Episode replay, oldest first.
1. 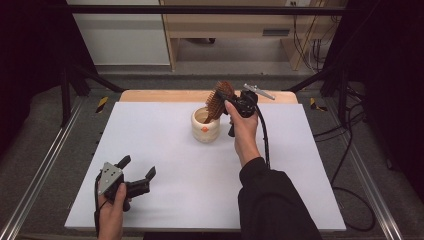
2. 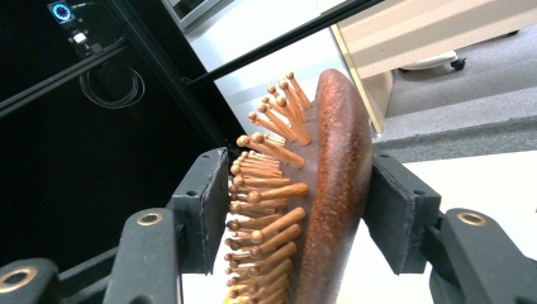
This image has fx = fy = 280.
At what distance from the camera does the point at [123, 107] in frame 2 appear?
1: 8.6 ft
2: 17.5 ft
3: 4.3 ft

3: 4.3 ft

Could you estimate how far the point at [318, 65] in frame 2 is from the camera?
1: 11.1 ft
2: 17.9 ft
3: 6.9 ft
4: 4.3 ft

4: 4.3 ft

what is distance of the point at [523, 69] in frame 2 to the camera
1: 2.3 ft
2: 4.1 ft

2: 4.1 ft

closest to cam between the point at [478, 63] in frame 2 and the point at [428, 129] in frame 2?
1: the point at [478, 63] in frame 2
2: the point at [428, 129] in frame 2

2: the point at [428, 129] in frame 2

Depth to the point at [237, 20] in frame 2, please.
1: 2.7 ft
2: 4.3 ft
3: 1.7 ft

2: 4.3 ft

